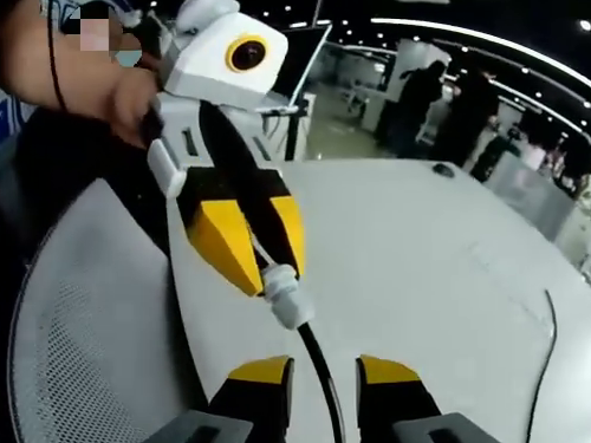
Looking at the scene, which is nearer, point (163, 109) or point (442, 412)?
point (163, 109)

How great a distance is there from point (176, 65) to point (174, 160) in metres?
0.06

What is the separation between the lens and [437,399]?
0.678 ft

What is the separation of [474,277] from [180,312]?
514mm

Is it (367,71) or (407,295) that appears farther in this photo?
(367,71)

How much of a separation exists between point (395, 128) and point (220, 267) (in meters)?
3.34

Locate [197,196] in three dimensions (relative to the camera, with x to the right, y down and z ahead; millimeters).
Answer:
(-44, -11, 106)

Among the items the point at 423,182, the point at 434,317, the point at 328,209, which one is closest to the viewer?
the point at 434,317

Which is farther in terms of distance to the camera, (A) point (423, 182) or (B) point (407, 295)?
(A) point (423, 182)

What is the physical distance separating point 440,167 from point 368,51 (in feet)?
15.05

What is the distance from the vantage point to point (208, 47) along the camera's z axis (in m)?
0.11

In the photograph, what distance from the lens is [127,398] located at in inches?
5.84

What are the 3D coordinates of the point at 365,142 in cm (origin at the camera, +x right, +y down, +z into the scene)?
(101.5, -117.8, 345.6)

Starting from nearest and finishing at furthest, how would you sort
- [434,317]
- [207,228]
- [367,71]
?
[207,228], [434,317], [367,71]

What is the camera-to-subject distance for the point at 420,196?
632 mm

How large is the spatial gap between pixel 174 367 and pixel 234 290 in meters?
0.13

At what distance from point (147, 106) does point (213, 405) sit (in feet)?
0.54

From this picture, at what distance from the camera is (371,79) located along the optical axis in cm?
415.5

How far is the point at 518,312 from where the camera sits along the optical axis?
1.061 feet

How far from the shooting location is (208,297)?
11.76 inches

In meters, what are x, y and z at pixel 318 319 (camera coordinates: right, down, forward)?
(0.028, 0.123, 0.296)

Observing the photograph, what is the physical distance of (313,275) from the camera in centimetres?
35.5

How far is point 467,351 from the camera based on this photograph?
0.860 feet
